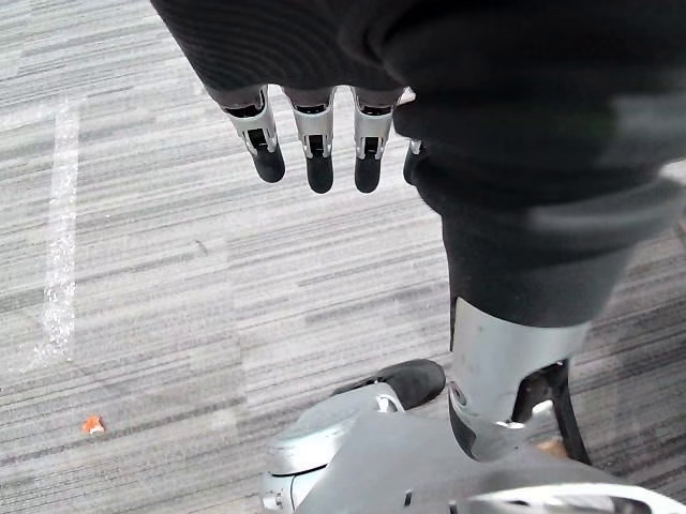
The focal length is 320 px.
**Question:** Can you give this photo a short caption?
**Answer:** Robot hand above a grey striped floor

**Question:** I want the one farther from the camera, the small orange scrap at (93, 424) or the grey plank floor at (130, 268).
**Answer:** The grey plank floor

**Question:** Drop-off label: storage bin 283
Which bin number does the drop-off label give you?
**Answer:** The label gives bin number 283.

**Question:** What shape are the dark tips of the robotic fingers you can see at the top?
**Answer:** They are elongated with rounded ends.

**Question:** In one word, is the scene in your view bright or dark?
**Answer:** Bright

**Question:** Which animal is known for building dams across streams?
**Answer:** The beaver

